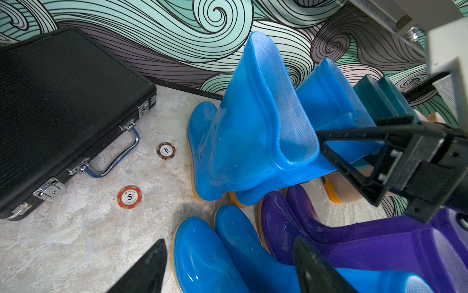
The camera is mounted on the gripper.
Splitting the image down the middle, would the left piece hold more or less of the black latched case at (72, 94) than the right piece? More.
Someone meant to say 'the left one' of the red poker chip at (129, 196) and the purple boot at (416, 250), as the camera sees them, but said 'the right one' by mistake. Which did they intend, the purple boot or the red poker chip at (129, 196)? The red poker chip.
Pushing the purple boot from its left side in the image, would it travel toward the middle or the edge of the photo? The edge.
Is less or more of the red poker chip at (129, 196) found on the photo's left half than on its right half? More.
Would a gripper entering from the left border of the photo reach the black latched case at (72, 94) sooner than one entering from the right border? Yes.
